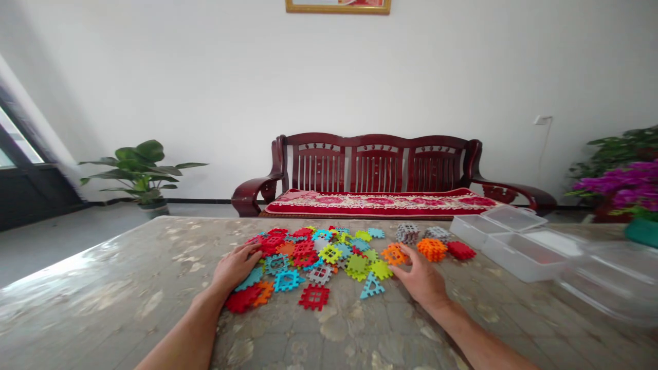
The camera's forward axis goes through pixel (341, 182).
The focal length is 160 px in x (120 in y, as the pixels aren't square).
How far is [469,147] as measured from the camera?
4.498ft

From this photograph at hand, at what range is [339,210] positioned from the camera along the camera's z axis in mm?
948

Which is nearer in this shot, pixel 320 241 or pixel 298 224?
pixel 320 241

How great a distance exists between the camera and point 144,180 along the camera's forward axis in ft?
4.36

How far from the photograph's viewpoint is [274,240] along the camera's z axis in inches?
18.73

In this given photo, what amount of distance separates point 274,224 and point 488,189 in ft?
5.05

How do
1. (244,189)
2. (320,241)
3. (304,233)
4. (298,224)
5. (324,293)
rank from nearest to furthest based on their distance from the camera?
(324,293) → (320,241) → (304,233) → (298,224) → (244,189)

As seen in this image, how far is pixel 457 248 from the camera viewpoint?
1.504 feet

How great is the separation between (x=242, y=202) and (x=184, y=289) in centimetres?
59.6

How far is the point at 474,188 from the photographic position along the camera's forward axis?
1386 millimetres

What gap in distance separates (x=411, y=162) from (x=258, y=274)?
4.647 ft

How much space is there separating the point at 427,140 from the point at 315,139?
94.5 cm

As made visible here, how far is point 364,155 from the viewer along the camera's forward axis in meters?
1.39

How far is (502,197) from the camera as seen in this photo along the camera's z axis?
1144mm

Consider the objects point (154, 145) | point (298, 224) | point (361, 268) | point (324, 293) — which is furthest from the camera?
point (154, 145)

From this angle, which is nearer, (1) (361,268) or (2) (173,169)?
(1) (361,268)

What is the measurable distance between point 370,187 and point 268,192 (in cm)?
82.4

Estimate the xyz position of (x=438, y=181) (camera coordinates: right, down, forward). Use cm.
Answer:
(86.2, -1.2, 143.7)

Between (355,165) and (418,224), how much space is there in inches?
35.13

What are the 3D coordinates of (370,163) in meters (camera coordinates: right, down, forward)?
(0.250, -0.226, 1.404)

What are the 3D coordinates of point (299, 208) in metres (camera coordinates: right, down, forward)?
(-0.255, 0.203, 0.977)

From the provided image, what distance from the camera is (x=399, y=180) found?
56.00 inches

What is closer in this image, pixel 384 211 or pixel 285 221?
pixel 285 221
